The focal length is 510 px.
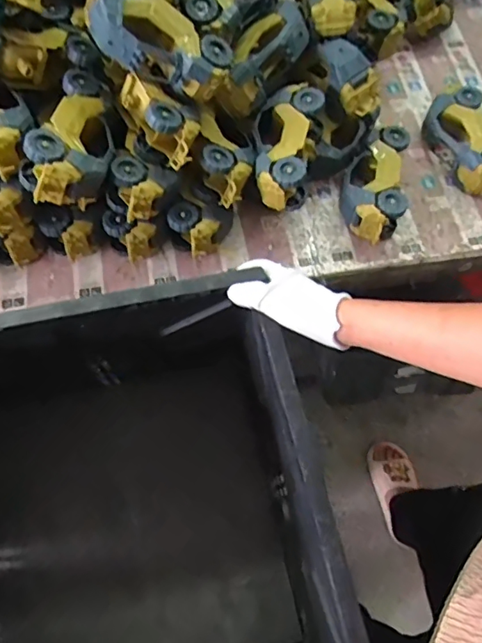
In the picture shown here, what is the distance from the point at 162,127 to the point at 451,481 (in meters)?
1.011

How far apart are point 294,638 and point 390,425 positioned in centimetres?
68.0

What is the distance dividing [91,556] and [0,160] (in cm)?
50.3

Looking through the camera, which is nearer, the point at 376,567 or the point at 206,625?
the point at 206,625

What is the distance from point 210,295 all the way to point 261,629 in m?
0.463

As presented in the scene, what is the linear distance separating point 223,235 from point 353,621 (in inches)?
17.50

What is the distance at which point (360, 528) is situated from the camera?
1.209 metres

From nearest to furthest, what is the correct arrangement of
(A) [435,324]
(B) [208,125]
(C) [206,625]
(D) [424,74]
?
1. (A) [435,324]
2. (B) [208,125]
3. (C) [206,625]
4. (D) [424,74]

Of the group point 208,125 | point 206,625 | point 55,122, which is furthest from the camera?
point 206,625

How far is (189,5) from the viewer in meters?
0.579

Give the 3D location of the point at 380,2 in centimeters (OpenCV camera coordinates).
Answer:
(18.3, -42.0, 67.2)

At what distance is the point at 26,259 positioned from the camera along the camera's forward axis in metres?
0.636

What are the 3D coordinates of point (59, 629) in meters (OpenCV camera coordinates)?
(-0.235, 0.399, 0.664)

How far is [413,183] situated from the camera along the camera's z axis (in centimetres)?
71.2

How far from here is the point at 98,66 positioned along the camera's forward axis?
0.595 m

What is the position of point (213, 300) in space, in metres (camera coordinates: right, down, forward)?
(-0.030, -0.023, 0.556)

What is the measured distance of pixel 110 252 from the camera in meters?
0.664

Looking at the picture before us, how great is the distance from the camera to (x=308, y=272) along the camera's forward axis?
2.205 ft

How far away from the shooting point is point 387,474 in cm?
117.6

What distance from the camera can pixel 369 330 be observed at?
473 mm

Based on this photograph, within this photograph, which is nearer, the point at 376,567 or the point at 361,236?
the point at 361,236

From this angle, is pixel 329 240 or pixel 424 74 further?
pixel 424 74

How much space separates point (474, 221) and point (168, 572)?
2.059 feet
